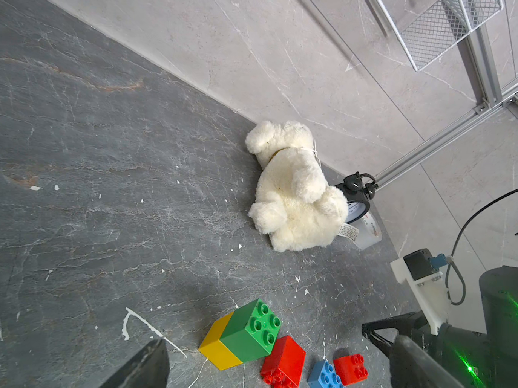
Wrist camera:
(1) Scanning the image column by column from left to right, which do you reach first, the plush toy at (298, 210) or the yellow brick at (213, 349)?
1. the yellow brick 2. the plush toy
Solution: 1
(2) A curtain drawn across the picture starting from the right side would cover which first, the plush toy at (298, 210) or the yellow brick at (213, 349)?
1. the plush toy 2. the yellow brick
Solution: 1
